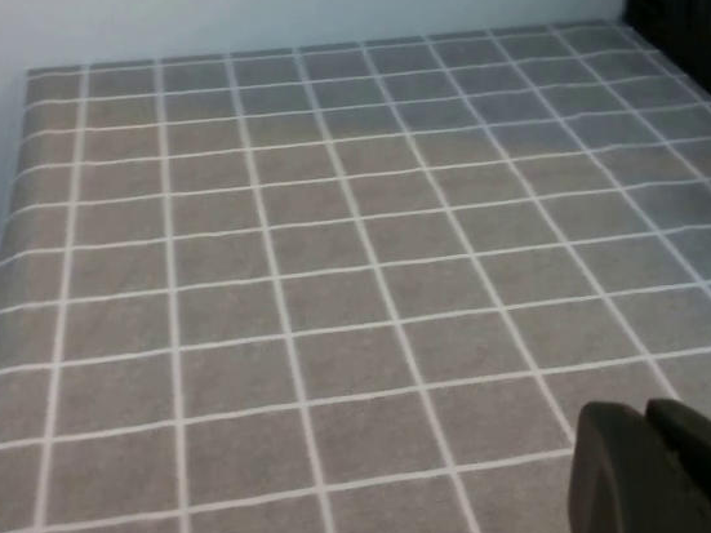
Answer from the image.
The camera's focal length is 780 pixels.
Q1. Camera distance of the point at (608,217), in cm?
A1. 43.5 cm

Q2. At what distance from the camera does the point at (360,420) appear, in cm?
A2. 32.2 cm

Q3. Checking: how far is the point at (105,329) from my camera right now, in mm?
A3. 361 mm

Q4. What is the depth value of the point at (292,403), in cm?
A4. 32.8 cm

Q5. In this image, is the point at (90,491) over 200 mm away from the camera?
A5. yes

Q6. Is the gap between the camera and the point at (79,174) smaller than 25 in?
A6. yes

